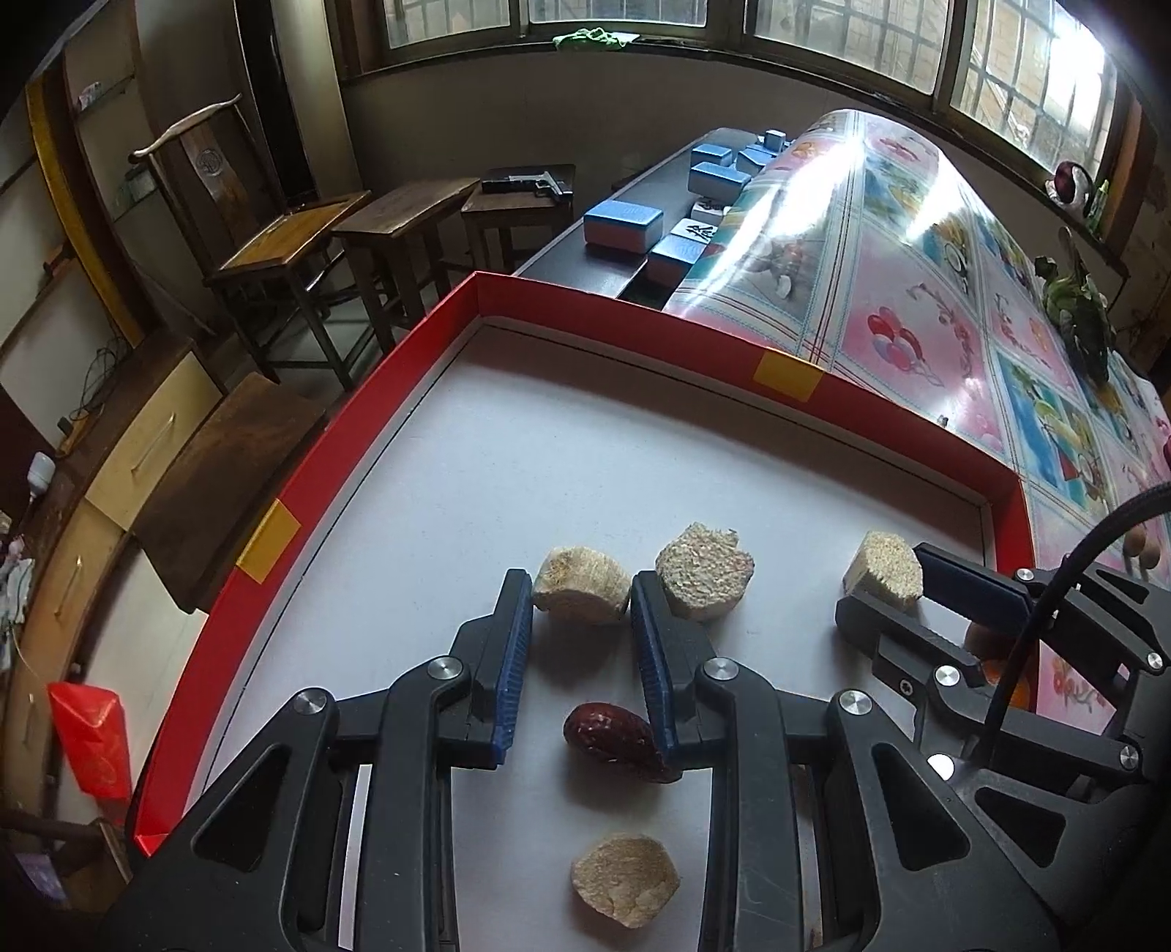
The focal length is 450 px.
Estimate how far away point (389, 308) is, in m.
1.219
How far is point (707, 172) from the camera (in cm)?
26.2
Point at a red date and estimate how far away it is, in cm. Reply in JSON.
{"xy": [615, 740], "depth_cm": 9.3}
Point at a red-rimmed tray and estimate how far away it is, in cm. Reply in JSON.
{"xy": [365, 409], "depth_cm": 14.2}
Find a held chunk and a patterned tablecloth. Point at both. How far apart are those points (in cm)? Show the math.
Held chunk: at (581, 597), depth ≈ 10.8 cm
Patterned tablecloth: at (914, 329), depth ≈ 20.7 cm
Offset in the image plane ≈ 23.4 cm
Depth offset = 20.7 − 10.8 = 9.9 cm
Distance = √(offset in the image plane² + depth offset²) = √(23.4² + 9.9²) = 25.4 cm
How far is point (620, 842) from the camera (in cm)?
8.2
